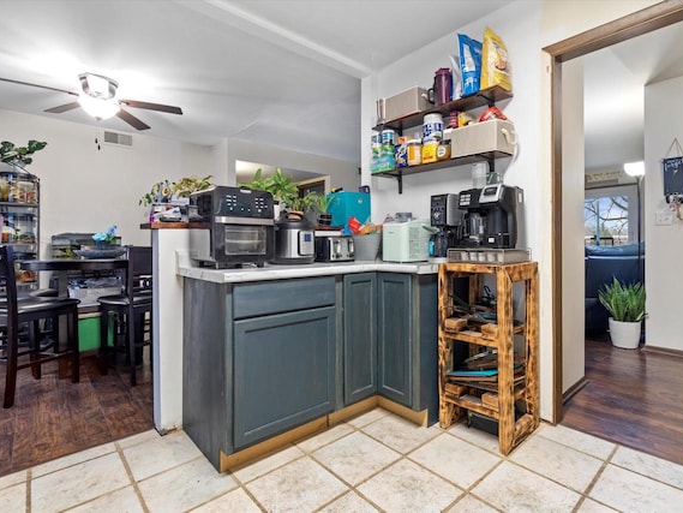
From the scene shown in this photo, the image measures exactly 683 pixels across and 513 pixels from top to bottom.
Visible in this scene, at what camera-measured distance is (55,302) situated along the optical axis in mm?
2741

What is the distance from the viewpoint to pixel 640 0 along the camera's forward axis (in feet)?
5.63

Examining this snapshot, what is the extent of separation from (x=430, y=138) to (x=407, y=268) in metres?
0.90

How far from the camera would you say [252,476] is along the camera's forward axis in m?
1.66

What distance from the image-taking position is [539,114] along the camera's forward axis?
2.06 m

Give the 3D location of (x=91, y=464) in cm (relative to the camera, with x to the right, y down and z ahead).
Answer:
(-114, 95, 178)

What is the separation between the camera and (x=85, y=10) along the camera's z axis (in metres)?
2.46

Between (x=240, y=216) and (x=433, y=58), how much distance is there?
5.88 ft

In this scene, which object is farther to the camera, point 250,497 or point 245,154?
point 245,154

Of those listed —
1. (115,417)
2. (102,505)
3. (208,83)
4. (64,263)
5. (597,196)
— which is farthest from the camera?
(597,196)

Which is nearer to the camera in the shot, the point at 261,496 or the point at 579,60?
the point at 261,496

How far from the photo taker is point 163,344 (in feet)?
6.69

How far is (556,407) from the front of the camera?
6.72 ft

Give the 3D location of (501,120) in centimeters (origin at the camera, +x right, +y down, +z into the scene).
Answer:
(87, -74, 206)

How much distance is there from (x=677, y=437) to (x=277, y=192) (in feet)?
8.21

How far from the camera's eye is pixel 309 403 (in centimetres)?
191

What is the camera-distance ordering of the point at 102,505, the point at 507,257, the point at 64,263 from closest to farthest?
1. the point at 102,505
2. the point at 507,257
3. the point at 64,263

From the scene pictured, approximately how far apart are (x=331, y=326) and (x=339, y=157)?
535 centimetres

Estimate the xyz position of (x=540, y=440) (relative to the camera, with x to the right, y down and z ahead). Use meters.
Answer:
(1.00, 0.92, 1.89)

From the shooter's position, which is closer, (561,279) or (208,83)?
(561,279)

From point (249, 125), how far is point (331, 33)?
2629 millimetres

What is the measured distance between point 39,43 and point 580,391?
14.9 feet

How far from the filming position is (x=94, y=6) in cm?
242
